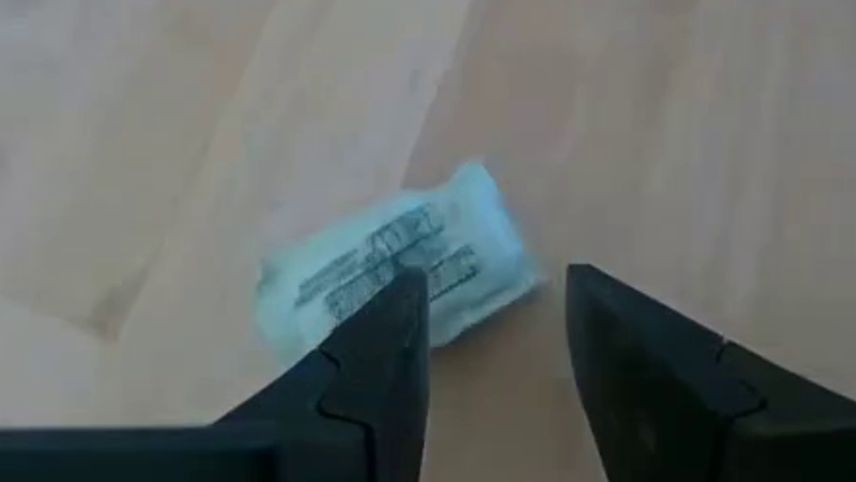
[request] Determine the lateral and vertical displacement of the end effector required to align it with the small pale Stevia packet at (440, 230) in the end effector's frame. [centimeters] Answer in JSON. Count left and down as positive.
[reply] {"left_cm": 0.9, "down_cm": -0.4}
